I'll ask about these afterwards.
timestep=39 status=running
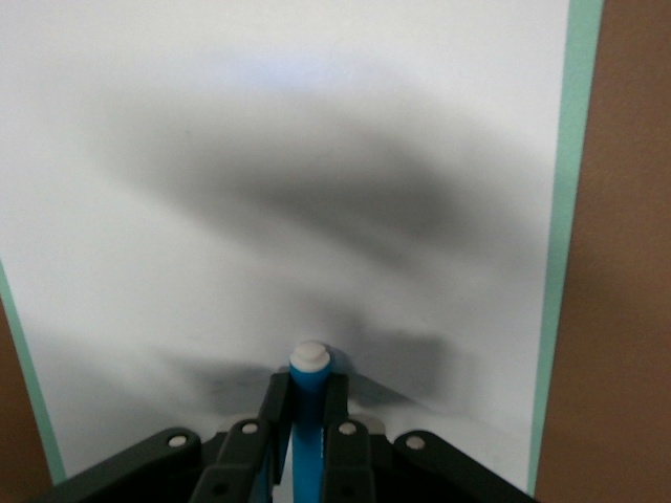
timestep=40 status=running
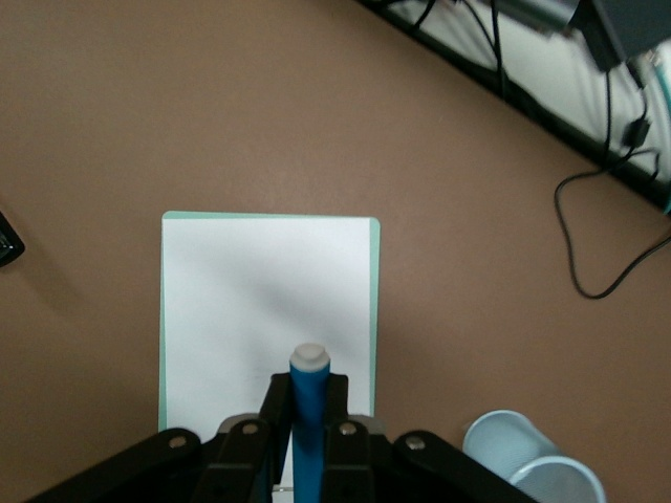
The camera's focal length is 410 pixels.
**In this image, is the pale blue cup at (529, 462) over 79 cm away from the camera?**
No

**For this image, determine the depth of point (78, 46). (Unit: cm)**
40.5

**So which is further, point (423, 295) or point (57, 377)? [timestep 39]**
point (57, 377)

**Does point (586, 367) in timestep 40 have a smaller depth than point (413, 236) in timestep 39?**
No

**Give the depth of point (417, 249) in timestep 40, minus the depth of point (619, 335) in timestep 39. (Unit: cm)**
27.2

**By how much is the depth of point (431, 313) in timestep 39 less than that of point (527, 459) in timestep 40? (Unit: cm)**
18.7

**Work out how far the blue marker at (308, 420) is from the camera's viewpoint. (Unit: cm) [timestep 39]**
15.1

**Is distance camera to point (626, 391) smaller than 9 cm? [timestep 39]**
No

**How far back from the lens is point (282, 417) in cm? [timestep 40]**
13.5

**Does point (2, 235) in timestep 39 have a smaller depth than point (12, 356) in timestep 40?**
Yes

